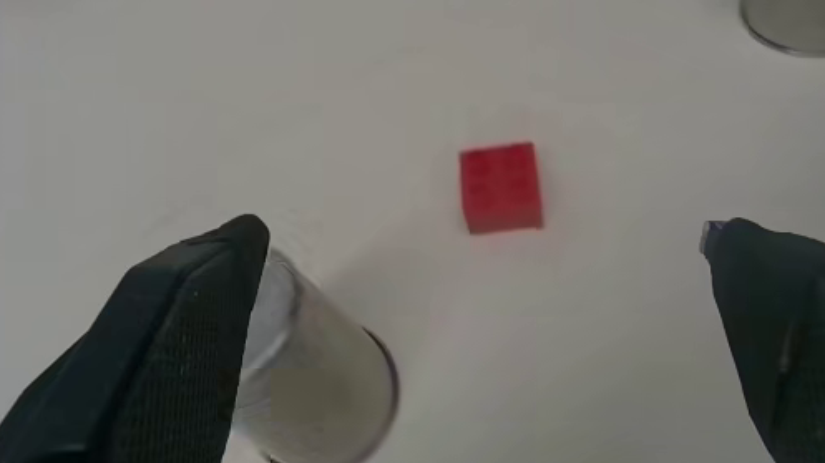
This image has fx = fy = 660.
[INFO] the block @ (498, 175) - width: 3.0 cm
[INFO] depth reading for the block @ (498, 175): 25.9 cm
